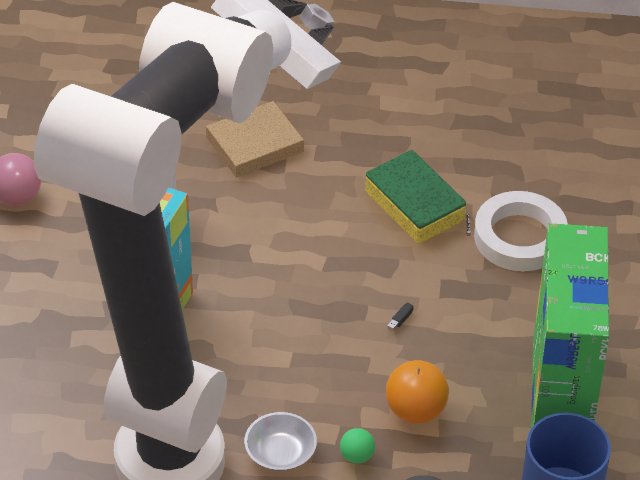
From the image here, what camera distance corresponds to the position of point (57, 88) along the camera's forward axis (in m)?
2.857

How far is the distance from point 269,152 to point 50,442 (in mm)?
512

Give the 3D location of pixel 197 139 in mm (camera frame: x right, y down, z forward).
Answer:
(-159, -131, 2794)

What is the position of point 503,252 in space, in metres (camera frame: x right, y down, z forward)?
(0.225, 0.015, 2.632)

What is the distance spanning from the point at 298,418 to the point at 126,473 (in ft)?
0.690

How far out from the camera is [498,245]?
103.91 inches

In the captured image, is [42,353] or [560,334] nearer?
[560,334]

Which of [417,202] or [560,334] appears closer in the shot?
[560,334]

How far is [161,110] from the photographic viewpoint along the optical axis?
2000 millimetres

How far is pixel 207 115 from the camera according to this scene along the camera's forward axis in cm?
282.5

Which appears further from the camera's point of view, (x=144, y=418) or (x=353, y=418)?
(x=353, y=418)

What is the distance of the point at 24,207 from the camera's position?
2.708 m

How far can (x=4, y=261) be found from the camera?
2.645m

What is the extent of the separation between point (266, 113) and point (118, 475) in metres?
0.598

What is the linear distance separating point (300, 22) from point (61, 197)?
452 millimetres

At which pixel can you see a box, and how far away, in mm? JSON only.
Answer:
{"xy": [571, 322], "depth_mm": 2314}

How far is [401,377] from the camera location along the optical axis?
2446 millimetres

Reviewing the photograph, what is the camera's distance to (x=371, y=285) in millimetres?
2625
